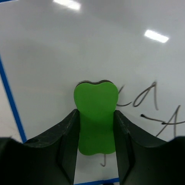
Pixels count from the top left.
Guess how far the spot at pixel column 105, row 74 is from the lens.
about 14.4 cm

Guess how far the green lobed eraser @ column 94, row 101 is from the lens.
about 13.4 cm

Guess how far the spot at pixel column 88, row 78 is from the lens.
about 14.5 cm

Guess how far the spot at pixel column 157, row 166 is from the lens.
about 4.5 cm

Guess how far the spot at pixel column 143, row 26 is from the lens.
about 13.3 cm

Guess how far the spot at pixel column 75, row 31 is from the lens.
about 13.5 cm

